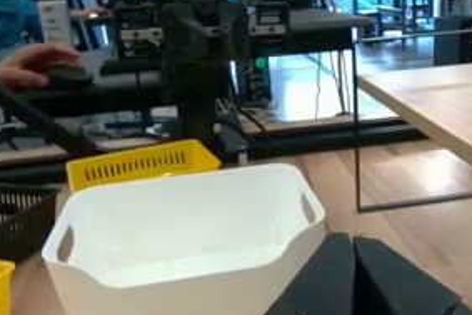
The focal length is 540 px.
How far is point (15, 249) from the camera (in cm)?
52.2
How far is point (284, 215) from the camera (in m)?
0.490
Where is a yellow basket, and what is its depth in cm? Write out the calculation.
Location: (184, 157)
Edge pixels: (67, 176), (210, 153)
Apparent span = √((210 - 67)² + (176 - 153)²) = 145 px
Real span ≈ 17.1 cm
Depth = focal length · real span / apparent span = 540 · 17.1 / 145 = 63.7 cm
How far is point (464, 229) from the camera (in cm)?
55.0
